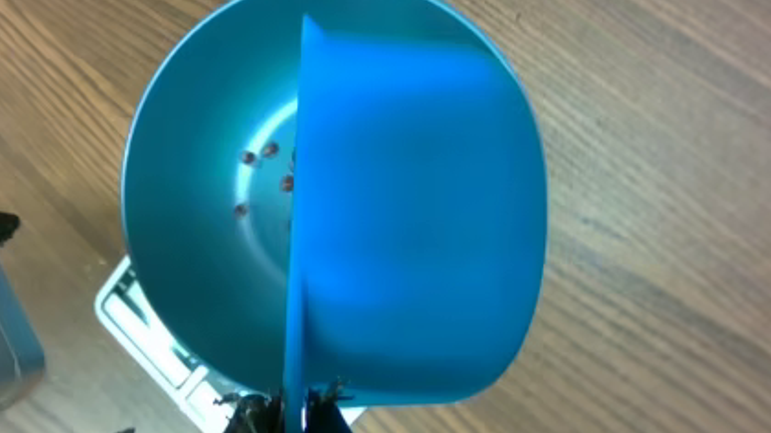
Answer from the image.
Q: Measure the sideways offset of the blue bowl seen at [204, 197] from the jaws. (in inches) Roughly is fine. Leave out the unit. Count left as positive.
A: 2
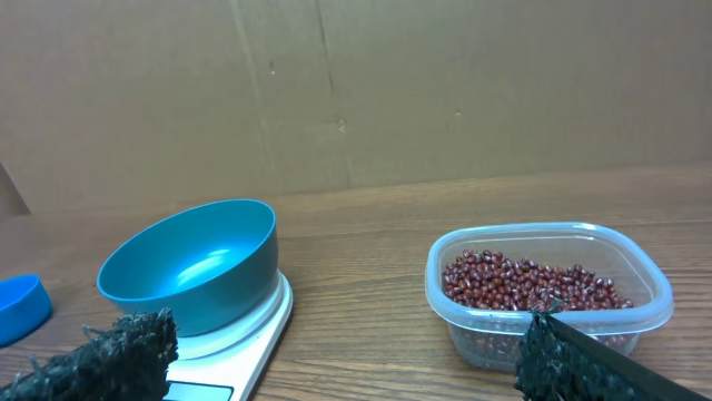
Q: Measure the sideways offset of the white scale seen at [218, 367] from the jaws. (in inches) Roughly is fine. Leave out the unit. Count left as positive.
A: 5
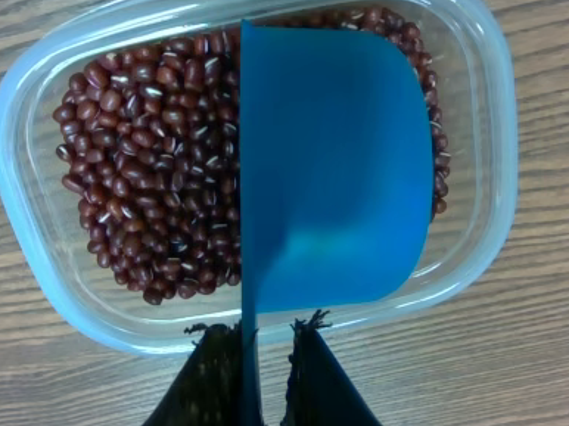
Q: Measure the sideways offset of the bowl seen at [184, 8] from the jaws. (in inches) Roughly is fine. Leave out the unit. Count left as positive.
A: 1
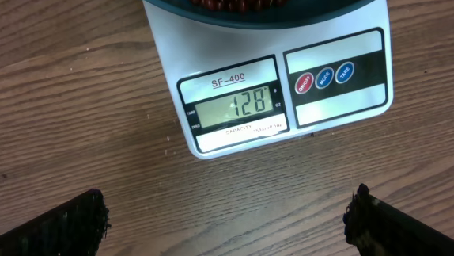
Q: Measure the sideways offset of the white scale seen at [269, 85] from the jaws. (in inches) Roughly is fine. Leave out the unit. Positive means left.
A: -1
